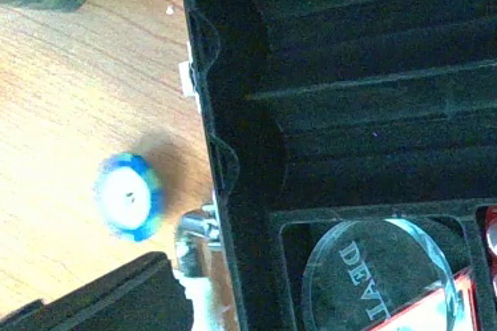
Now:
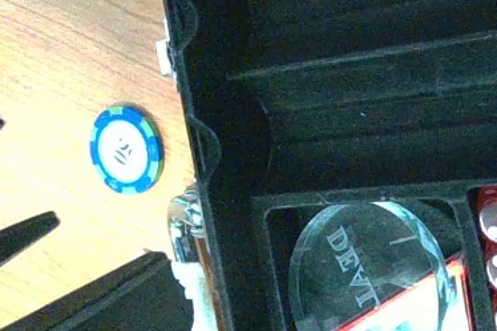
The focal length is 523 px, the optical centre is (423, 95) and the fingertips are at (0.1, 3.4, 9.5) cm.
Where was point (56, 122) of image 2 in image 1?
[76, 137]
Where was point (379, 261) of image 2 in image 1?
[390, 275]
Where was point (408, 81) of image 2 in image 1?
[420, 104]
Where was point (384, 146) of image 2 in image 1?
[396, 165]
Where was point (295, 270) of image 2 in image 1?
[308, 284]
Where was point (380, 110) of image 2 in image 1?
[392, 131]
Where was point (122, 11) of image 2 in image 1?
[145, 32]
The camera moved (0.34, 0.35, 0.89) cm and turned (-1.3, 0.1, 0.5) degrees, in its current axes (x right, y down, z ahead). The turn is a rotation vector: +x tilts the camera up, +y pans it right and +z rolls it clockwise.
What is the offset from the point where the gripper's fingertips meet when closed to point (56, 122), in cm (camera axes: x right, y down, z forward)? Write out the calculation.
Match in image 1: (76, 137)
Lens distortion: small
With the camera's turn undone = (76, 137) rotated by (1.3, -0.1, -0.5) degrees = (76, 128)
Parallax in x = 76 - 56 = 20 px
Pixels from centre = 76 - 423 = -347 px
Depth = (focal length * move right - pixels from centre * move ahead) / parallax = (523 * 0.34 - (-347) * 0.89) / 20 = (177.82 - (-308.83)) / 20 = 486.65 / 20 = 24.3 cm
Right of the camera ≈ -17.3 cm
Down from the camera ≈ 1.3 cm
Offset = (right, down, depth) - fingertips = (-17.3, 1.3, 24.3) - (0.1, 3.4, 9.5) = (-17.4, -2.1, 14.8) cm
If I closed now, would that point be between the fingertips? no
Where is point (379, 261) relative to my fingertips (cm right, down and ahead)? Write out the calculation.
Match in image 1: (390, 275)
Lens distortion: small
With the camera's turn undone = (390, 275) rotated by (1.3, -0.1, -0.5) degrees = (391, 262)
Parallax in x = 391 - 379 = 12 px
Pixels from centre = 391 - 423 = -32 px
Depth = (focal length * move right - pixels from centre * move ahead) / parallax = (523 * 0.34 - (-32) * 0.89) / 12 = (177.82 - (-28.48)) / 12 = 206.3 / 12 = 17.2 cm
Right of the camera = (x - centre x) * depth / focal length = (379 - 423) * 17.2 / 523 = -1.4 cm
Down from the camera = (y - centre y) * depth / focal length = (261 - 95) * 17.2 / 523 = 5.5 cm
Offset = (right, down, depth) - fingertips = (-1.4, 5.5, 17.2) - (0.1, 3.4, 9.5) = (-1.5, 2.1, 7.7) cm
If I closed now, would that point be between the fingertips? no
